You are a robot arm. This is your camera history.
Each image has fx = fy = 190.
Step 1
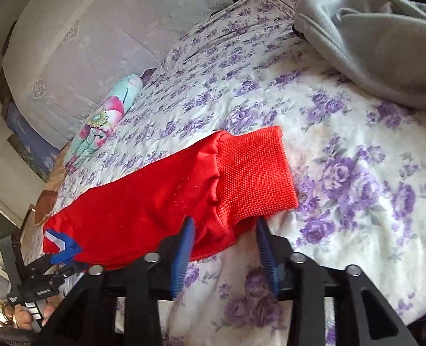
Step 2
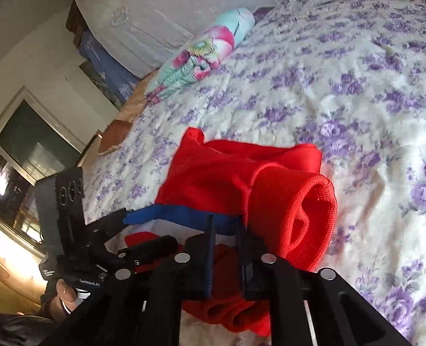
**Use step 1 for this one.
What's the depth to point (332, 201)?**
10.2 centimetres

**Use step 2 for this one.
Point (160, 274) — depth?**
6.8 centimetres

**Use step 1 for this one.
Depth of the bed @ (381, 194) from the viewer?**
8.3 centimetres

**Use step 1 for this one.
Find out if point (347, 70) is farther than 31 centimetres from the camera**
no

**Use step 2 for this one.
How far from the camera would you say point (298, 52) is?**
29.3 centimetres

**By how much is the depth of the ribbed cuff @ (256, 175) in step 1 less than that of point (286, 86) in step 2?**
11.9 centimetres

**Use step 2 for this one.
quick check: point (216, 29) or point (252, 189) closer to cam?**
point (252, 189)

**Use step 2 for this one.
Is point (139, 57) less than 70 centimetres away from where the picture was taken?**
no

